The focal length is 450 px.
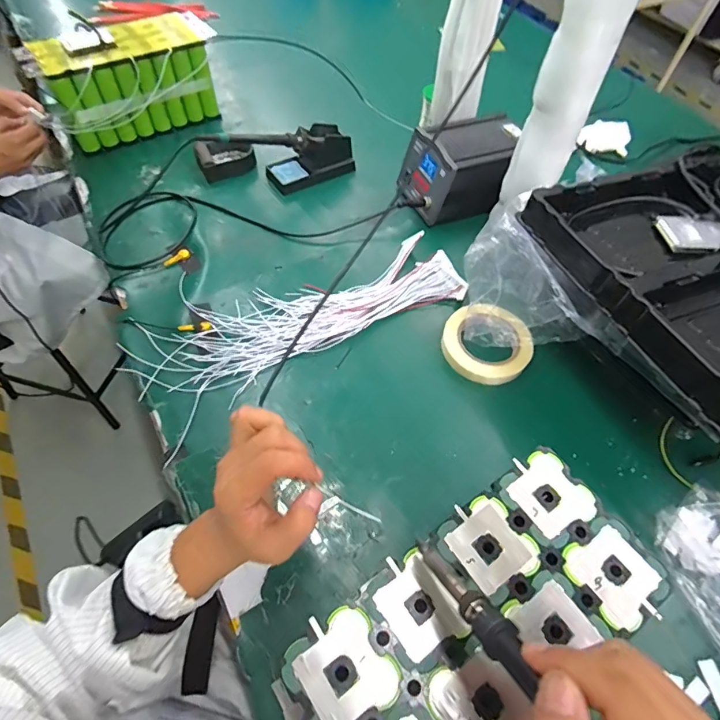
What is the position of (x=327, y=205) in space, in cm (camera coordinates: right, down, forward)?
(-6.2, -29.6, 86.3)

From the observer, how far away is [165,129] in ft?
2.880

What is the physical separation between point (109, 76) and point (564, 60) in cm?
72.2

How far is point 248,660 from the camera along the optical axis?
0.421 metres

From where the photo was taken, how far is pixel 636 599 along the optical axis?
333 mm

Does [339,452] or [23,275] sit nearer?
[339,452]

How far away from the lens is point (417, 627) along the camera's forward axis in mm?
321

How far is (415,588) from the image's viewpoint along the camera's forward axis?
33.3 cm

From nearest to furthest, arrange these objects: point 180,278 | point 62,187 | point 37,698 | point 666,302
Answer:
point 37,698 < point 666,302 < point 180,278 < point 62,187

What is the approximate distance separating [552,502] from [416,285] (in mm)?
370

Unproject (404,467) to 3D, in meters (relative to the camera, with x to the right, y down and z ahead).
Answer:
(0.051, 0.124, 0.525)

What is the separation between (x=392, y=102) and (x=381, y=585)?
4.562 ft

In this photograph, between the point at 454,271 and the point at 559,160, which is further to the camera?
the point at 454,271

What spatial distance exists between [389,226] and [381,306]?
0.173 metres

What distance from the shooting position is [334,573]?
46.3cm

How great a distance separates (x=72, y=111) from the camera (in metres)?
0.768

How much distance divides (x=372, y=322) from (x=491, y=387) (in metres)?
0.181

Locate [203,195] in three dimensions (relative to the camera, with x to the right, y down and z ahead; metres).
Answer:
(-0.274, -0.288, 0.790)

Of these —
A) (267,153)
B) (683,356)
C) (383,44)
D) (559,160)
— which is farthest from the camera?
(383,44)

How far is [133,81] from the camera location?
790 millimetres

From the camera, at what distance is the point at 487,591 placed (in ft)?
1.086

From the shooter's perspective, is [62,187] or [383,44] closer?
[62,187]

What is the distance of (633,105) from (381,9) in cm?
86.8
